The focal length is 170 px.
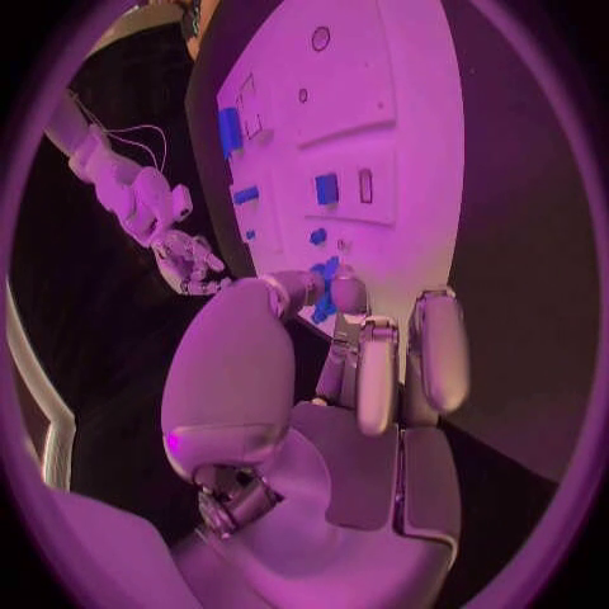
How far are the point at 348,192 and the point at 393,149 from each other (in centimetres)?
5.2

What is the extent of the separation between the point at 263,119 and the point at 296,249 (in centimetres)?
15.1

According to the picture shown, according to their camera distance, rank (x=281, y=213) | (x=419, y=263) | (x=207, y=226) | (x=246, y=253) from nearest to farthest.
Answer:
(x=419, y=263)
(x=281, y=213)
(x=246, y=253)
(x=207, y=226)

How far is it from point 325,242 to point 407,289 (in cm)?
10.3

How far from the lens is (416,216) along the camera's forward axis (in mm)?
114

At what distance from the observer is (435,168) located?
8.7 cm

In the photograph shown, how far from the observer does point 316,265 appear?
0.733ft

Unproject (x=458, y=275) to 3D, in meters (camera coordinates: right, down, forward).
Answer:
(0.123, -0.019, 0.104)

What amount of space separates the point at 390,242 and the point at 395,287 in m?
0.037

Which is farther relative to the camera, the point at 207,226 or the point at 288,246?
the point at 207,226

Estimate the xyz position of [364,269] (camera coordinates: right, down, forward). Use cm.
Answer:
(6.3, -3.1, 17.6)

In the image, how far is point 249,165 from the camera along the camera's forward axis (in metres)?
0.244

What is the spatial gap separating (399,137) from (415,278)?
0.320 ft

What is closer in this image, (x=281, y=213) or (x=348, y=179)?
(x=348, y=179)

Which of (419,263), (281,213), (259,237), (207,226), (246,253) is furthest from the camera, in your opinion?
(207,226)

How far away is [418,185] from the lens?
103 millimetres

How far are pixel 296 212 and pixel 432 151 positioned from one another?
164mm

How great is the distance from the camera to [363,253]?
168mm

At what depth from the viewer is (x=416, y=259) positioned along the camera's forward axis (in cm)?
12.9

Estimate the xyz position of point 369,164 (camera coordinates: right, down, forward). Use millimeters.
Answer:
(53, -93, 117)

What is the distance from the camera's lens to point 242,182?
0.271 metres

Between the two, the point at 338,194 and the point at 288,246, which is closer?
the point at 338,194

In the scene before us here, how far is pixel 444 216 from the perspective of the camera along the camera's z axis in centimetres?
9.7
